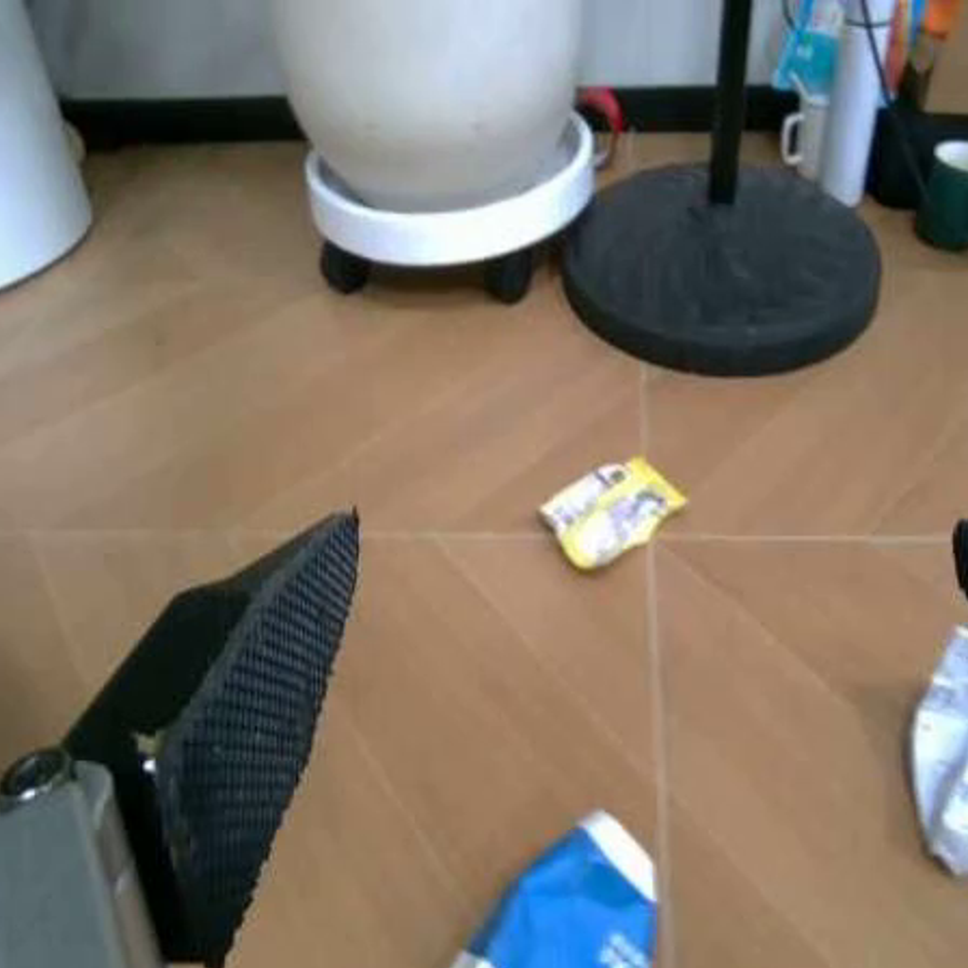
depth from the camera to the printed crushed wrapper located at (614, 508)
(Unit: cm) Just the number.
67

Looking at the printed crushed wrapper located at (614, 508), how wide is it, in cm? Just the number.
8

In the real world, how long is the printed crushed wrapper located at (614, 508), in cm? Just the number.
12

